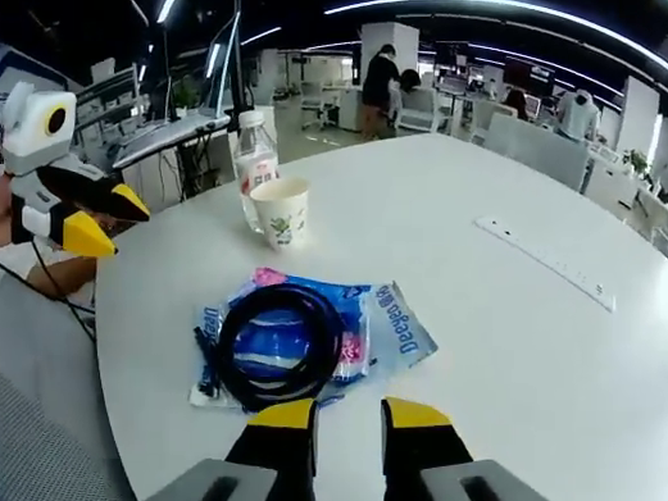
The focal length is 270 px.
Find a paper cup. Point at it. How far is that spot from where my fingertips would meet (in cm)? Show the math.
Where the fingertips would meet: at (364, 390), depth ≈ 12.8 cm
Paper cup: at (287, 200), depth ≈ 29.4 cm
Forward = object depth - fingertip depth = 29.4 - 12.8 = 16.6 cm
Right of the fingertips ≈ -7.3 cm
Down from the fingertips ≈ -14.5 cm
Distance = √(forward² + right² + down²) = √(16.6² + (-7.3)² + (-14.5)²) = 23.2 cm
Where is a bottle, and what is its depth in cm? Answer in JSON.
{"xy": [257, 153], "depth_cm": 30.4}
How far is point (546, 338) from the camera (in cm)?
23.9
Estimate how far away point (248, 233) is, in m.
0.385
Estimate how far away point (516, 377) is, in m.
0.211
